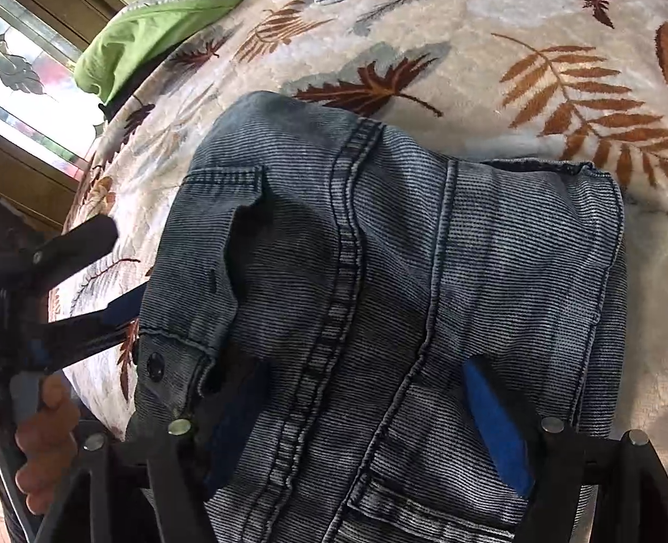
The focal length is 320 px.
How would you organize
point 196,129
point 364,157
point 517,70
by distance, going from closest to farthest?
1. point 364,157
2. point 517,70
3. point 196,129

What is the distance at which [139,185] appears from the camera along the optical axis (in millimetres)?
316

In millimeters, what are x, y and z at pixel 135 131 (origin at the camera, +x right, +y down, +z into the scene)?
(-339, -232, 432)

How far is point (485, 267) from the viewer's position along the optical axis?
3.79 inches

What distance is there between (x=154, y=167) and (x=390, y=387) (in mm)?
359

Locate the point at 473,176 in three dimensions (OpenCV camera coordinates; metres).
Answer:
(0.049, -0.034, 0.103)

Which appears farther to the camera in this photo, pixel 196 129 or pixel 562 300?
pixel 196 129

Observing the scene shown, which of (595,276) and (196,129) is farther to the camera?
(196,129)

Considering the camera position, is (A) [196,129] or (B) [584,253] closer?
(B) [584,253]

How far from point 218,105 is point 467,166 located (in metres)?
0.295

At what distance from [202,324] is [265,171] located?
71mm

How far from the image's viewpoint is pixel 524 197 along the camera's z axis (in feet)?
0.313

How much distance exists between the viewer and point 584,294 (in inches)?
3.33

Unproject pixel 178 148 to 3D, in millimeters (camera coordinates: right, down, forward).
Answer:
(-168, -130, 299)

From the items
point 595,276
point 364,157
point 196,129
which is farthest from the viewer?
point 196,129

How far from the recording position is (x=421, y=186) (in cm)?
10.8

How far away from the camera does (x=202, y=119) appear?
303mm

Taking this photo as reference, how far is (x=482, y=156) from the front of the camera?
14.6 cm

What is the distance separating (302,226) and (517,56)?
196 mm

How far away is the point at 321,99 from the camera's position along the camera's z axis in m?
0.225

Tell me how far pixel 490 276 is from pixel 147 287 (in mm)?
159

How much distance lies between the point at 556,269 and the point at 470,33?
0.213 metres

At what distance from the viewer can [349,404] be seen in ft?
0.333
